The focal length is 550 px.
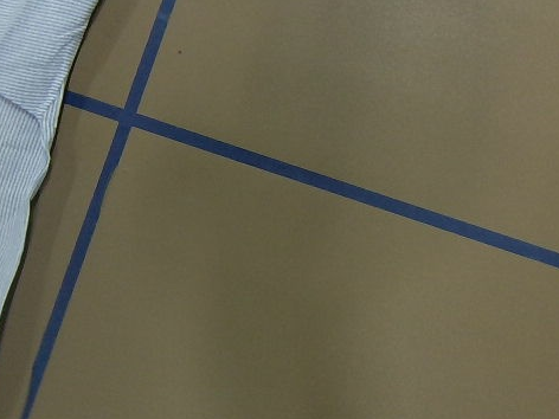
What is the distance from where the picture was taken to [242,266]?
0.395 m

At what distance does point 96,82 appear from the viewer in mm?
405

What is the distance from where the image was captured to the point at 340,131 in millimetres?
387

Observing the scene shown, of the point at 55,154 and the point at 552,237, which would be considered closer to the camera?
the point at 552,237

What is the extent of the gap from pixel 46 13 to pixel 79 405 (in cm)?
28.0

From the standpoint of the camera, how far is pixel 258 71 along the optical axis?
1.289ft

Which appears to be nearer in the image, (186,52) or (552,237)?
(552,237)

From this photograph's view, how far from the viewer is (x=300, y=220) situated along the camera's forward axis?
39.1 centimetres

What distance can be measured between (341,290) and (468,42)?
0.198 metres

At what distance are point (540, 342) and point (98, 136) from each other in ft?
1.135

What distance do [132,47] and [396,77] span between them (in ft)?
0.634

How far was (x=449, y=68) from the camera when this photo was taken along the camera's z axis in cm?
37.9

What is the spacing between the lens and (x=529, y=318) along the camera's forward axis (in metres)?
0.375

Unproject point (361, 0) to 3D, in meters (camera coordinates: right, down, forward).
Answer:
(0.059, -0.150, 0.385)

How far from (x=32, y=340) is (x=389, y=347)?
25.6cm

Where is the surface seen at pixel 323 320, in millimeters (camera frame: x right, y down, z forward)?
(32, 78, 390)

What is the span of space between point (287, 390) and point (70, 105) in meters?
0.258

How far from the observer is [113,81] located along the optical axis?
404 millimetres

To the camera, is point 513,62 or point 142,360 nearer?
point 513,62

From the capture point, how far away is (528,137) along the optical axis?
37.4 centimetres

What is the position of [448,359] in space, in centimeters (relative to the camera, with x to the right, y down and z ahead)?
(11.8, 10.5, 38.1)
